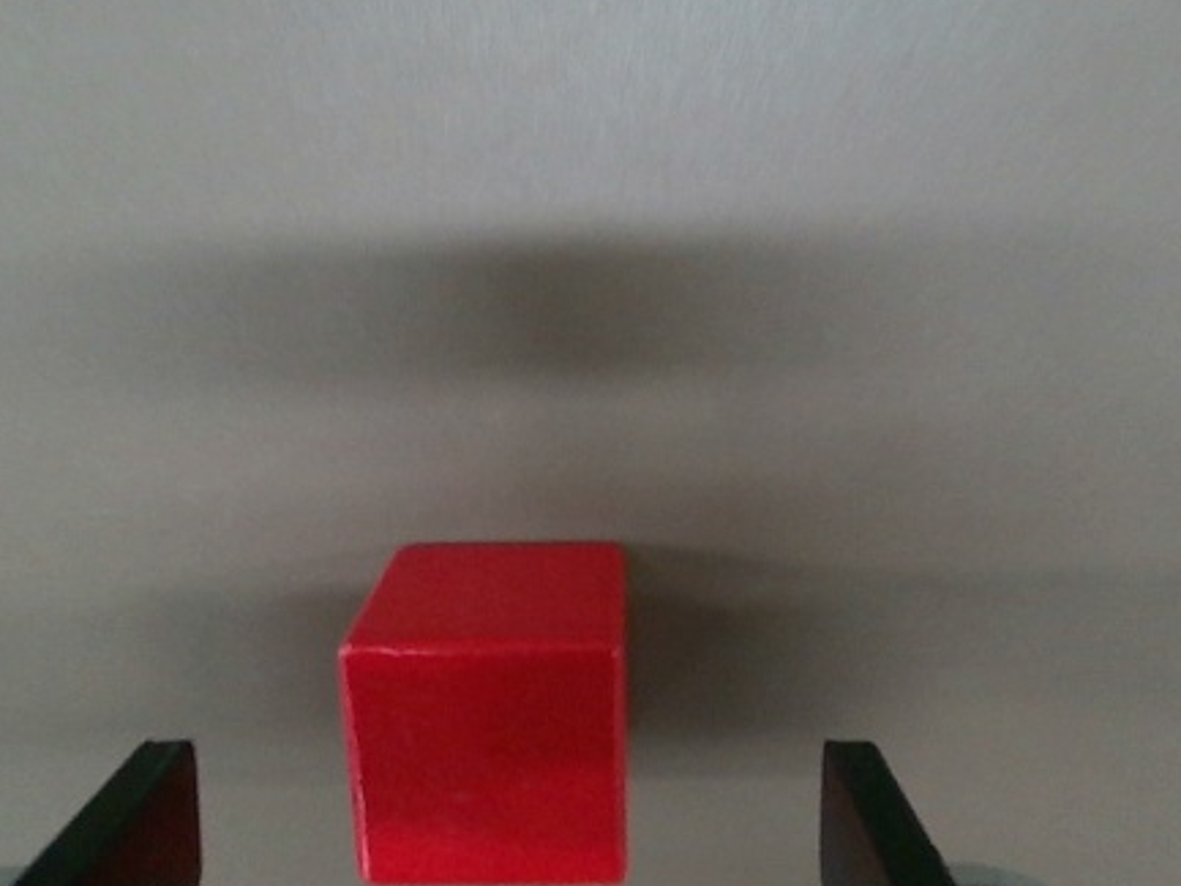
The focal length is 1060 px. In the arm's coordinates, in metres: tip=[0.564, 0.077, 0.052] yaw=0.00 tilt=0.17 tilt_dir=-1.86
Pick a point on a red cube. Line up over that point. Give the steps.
Red cube: at (484, 715)
Where the gripper would land: (518, 726)
Gap right in the image ≈ -0.006 m
Gap up in the image ≈ 0.002 m
Image right, in the arm's axes = (cos(yaw), sin(yaw)) = (cos(0.00), sin(0.00)) = (1.000, 0.000)
Image up, in the arm's axes = (-sin(yaw), cos(yaw)) = (0.000, 1.000)
Move = gap right × image right + gap up × image up = -0.006 × (1.000, 0.000) + 0.002 × (0.000, 1.000) = (-0.006, 0.002) m
Target = tip + move = (0.564, 0.077) + (-0.006, 0.002) = (0.558, 0.079) m
Distance to move = √((-0.006)² + 0.002²) = 0.006 m
Lined up before moving (within 0.02 m)? 0.006 < 0.02, so yes
